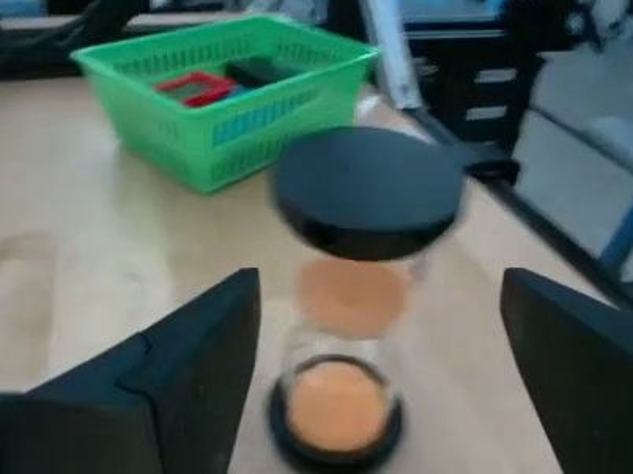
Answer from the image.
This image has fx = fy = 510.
Which horizontal and vertical shift centers the end effector on the hourglass @ (359, 293), in centimeters? left: 0.3 cm, then down: 0.9 cm
how much further forward from the fingertips to the hourglass @ (359, 293)
[centimeters] 1.1 cm
